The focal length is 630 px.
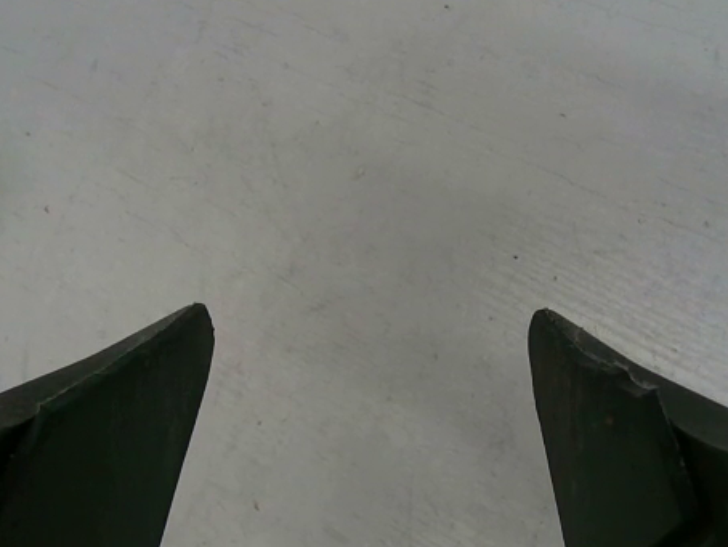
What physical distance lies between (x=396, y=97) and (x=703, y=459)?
0.24 m

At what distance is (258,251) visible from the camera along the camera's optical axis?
0.963ft

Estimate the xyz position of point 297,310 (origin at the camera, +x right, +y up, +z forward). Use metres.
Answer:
(-0.029, -0.016, 0.283)

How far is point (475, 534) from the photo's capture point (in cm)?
24.6

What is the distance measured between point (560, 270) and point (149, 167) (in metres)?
0.21

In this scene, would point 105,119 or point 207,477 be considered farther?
point 105,119

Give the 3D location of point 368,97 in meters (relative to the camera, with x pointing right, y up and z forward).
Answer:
(0.002, 0.082, 0.290)

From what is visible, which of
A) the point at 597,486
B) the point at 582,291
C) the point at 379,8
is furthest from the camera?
the point at 379,8

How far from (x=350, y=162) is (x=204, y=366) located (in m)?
0.16

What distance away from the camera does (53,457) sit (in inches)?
3.37

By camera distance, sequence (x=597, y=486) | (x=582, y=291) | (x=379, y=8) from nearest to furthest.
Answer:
(x=597, y=486) < (x=582, y=291) < (x=379, y=8)

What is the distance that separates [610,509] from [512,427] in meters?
0.16

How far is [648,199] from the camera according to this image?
246 mm

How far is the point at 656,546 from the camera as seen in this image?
0.256ft

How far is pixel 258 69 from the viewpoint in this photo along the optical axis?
31.0cm

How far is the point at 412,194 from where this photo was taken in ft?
0.91

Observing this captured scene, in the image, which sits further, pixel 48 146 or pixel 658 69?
pixel 48 146

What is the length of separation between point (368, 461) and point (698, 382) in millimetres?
133

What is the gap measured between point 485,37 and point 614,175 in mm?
86

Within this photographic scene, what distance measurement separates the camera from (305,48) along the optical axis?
0.30m

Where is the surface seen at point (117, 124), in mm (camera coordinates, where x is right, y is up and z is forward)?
(-128, 78, 329)

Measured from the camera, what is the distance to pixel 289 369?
0.917ft
